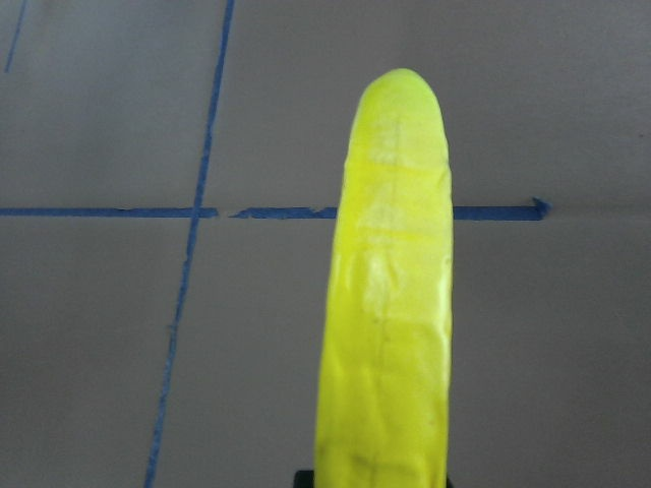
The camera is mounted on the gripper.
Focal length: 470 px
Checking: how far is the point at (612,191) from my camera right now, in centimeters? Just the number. 30
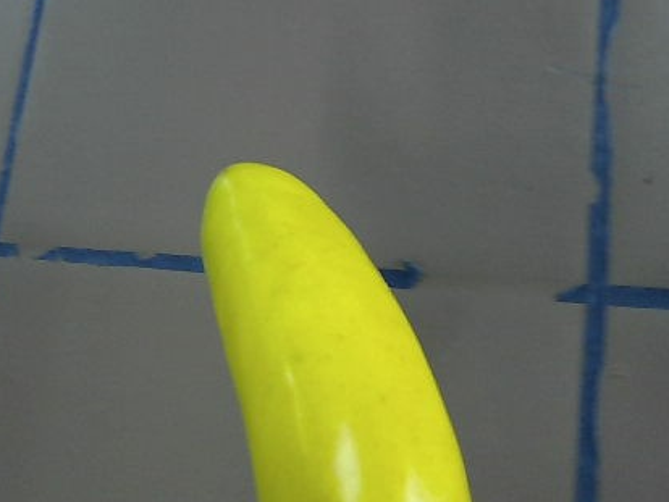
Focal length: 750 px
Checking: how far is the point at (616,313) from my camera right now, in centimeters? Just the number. 36
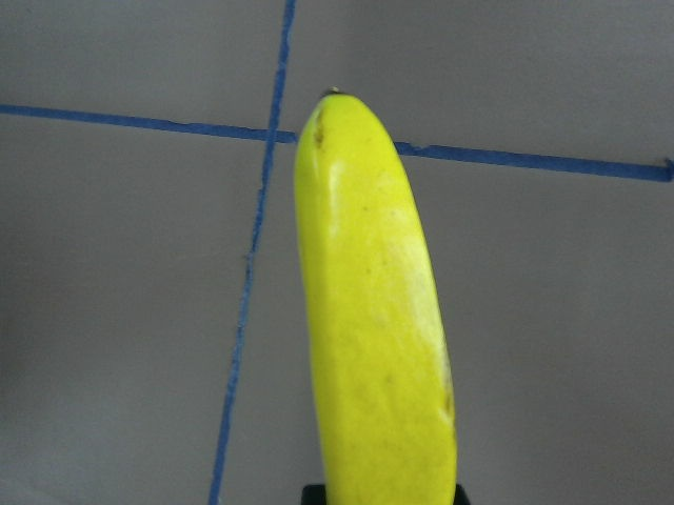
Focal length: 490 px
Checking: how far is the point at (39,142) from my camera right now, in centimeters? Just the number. 52
